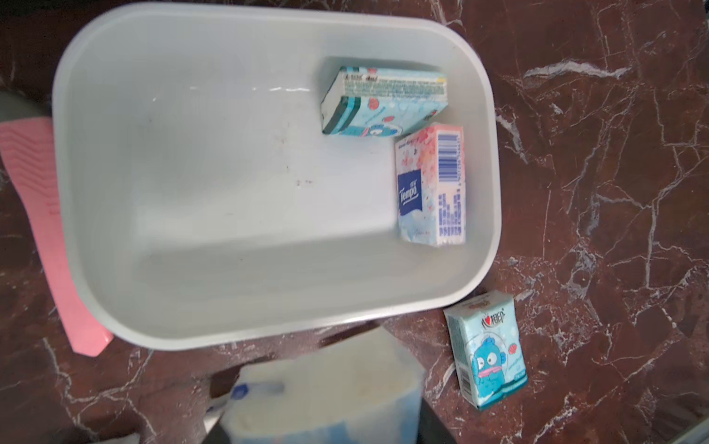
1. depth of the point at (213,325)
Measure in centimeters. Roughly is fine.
17 centimeters
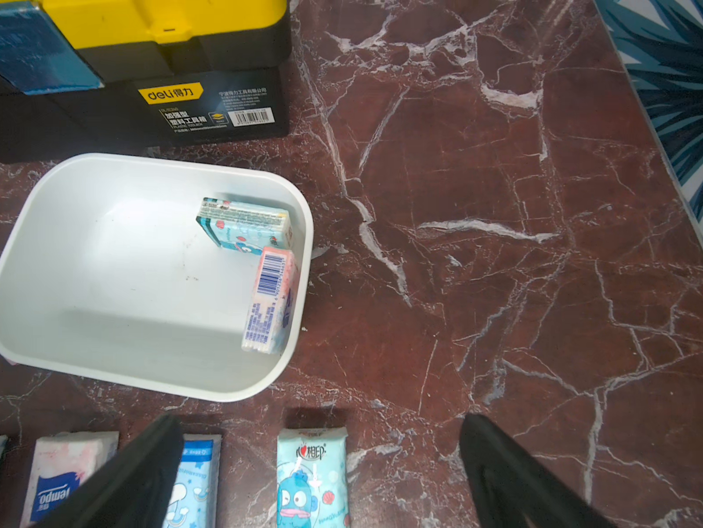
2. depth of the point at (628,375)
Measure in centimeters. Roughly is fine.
28 centimeters
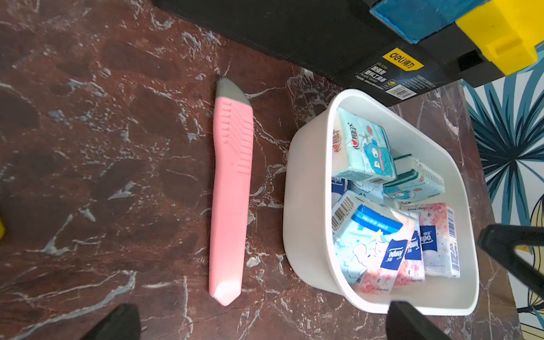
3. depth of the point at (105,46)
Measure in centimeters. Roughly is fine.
17 centimeters
